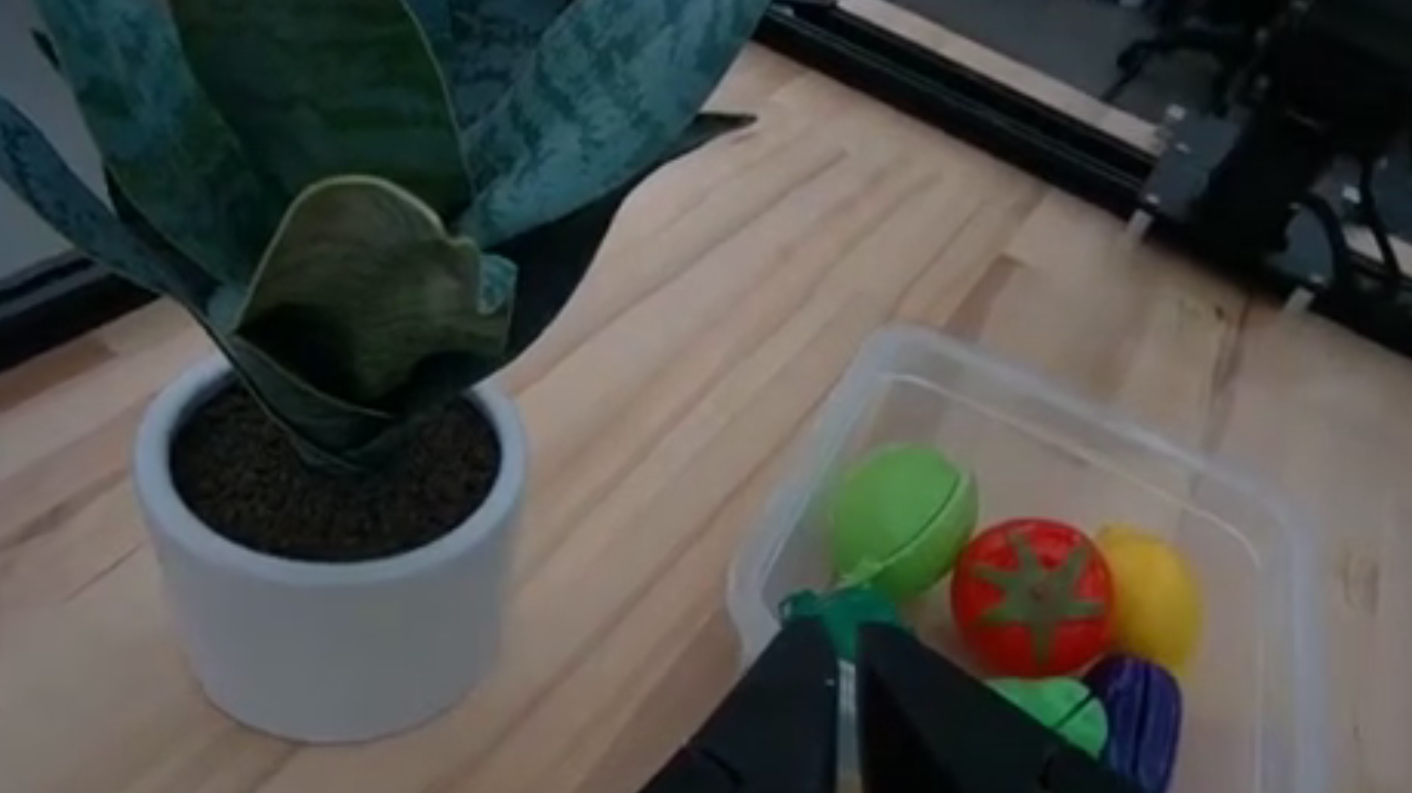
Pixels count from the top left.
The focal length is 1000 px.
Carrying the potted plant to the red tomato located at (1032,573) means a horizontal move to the right in the frame.
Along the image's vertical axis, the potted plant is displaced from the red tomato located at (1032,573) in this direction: up.
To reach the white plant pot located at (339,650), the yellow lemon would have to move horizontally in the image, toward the left.
